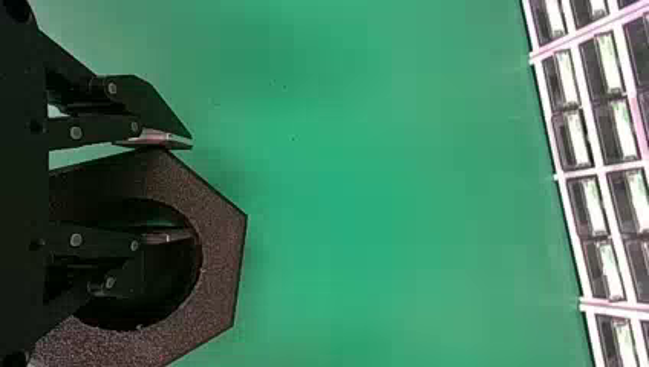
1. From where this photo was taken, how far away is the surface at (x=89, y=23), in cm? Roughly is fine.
27 cm
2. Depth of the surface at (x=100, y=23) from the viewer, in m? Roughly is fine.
0.28 m
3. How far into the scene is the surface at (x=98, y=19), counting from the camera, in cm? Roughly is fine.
28 cm
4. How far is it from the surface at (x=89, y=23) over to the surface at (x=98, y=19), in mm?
8 mm
